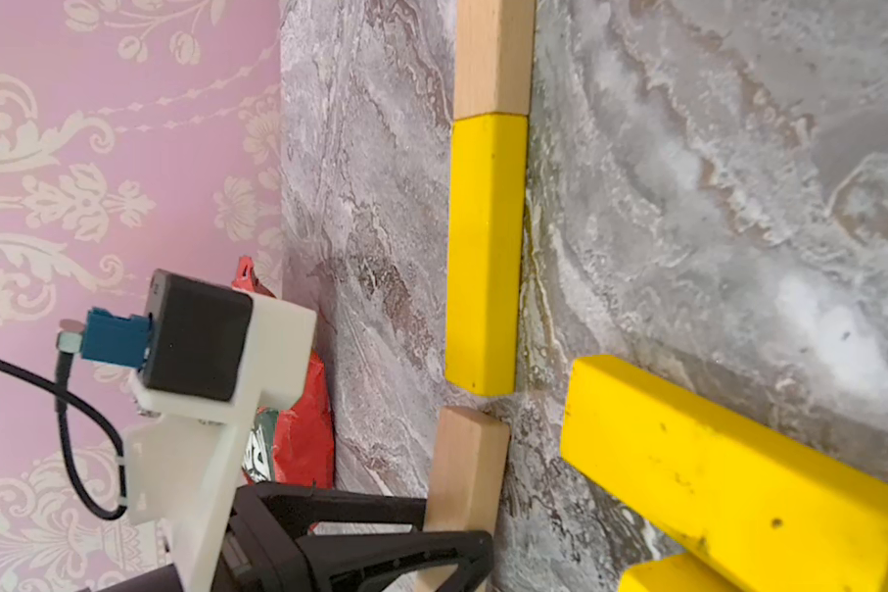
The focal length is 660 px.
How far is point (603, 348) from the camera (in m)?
0.199
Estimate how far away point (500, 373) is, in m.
0.239
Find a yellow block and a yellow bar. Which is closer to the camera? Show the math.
Yellow block: at (826, 543), depth ≈ 12.4 cm
Yellow bar: at (487, 138), depth ≈ 22.2 cm
Comparison: 12.4 < 22.2
Answer: yellow block
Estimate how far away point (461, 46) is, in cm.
23.4
